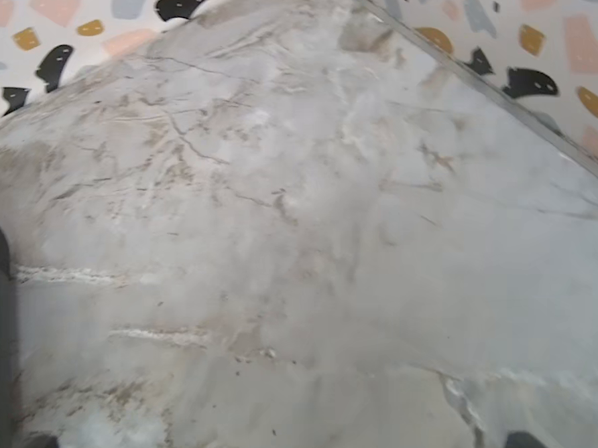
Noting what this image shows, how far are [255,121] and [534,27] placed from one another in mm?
215

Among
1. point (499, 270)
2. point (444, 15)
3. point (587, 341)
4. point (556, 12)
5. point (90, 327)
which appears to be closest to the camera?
point (587, 341)

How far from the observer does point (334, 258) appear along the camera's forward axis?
10.99 inches

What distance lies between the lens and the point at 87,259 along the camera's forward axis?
1.035 ft

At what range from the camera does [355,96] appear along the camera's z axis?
352mm

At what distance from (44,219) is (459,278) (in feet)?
0.998

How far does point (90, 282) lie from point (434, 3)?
1.195 ft

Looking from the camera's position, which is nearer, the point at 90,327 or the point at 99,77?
the point at 90,327

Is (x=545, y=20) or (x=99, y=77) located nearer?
(x=545, y=20)

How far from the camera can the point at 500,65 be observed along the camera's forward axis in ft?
1.232

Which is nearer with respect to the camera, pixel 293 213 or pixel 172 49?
pixel 293 213

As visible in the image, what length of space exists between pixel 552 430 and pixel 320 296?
0.125 metres

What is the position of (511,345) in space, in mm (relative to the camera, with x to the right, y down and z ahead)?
(106, 57, 234)

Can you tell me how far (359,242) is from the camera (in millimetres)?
281

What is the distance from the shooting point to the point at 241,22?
439mm

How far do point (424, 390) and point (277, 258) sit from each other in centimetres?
11.0

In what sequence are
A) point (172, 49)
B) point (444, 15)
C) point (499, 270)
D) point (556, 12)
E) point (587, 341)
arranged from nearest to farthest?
point (587, 341) < point (499, 270) < point (556, 12) < point (444, 15) < point (172, 49)

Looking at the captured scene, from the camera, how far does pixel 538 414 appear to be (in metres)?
0.217

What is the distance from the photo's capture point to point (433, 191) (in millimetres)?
291

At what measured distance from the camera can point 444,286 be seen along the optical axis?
0.257 m

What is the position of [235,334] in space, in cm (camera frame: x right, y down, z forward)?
(-3.7, 5.9, 26.4)

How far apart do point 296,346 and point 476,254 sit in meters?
0.114

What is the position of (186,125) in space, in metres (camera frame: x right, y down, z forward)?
(-0.095, -0.078, 0.372)
